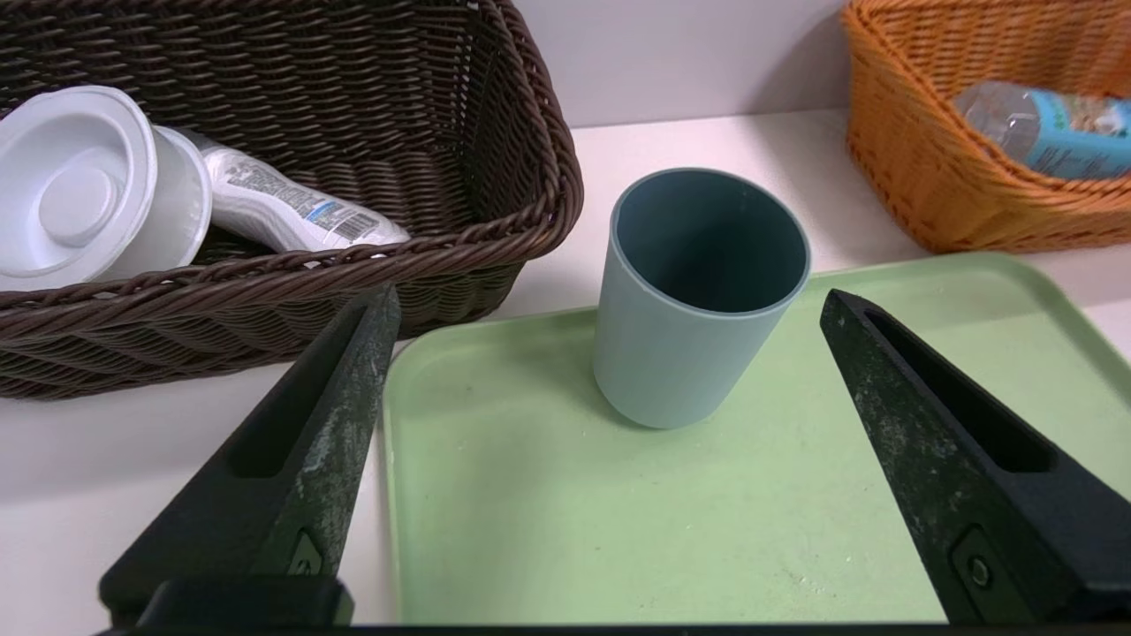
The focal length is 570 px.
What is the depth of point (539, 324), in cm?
28.9
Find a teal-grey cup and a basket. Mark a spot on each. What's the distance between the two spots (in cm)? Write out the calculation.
Teal-grey cup: pixel (709, 246), depth ≈ 24.0 cm
Basket: pixel (386, 98), depth ≈ 33.5 cm
Offset in the image plane ≈ 19.4 cm
Depth offset = 33.5 − 24.0 = 9.5 cm
Total distance = √(offset in the image plane² + depth offset²) = √(19.4² + 9.5²) = 21.6 cm
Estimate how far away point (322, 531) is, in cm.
8.1
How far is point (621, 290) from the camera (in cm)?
20.2
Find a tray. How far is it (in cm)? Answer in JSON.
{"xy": [575, 518], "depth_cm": 24.4}
